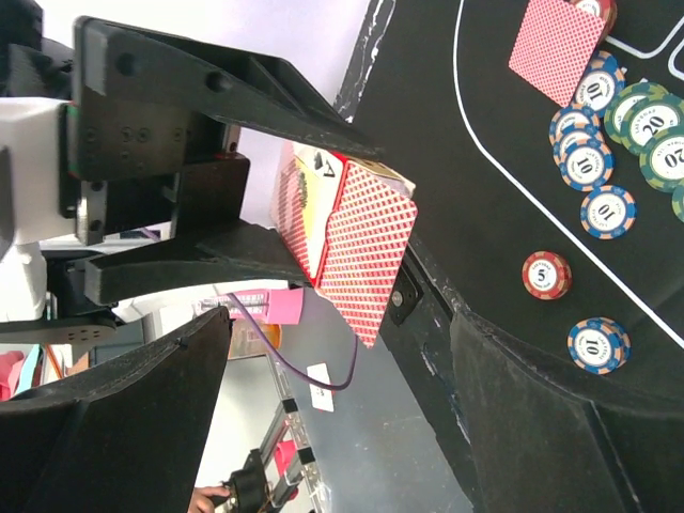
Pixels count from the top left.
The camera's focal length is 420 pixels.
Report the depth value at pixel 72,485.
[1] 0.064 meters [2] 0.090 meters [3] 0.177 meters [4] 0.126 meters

[1]

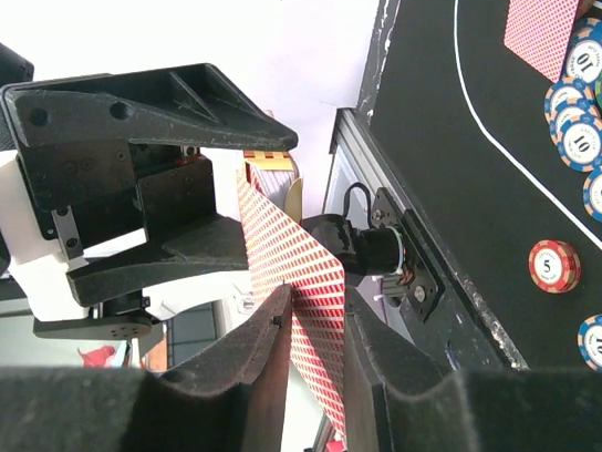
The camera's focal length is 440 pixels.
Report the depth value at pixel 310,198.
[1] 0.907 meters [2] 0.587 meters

[1]

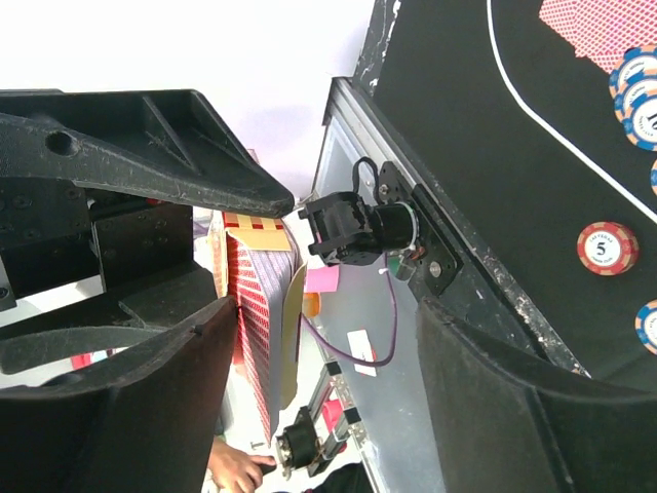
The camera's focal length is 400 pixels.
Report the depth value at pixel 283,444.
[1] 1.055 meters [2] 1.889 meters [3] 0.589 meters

[1]

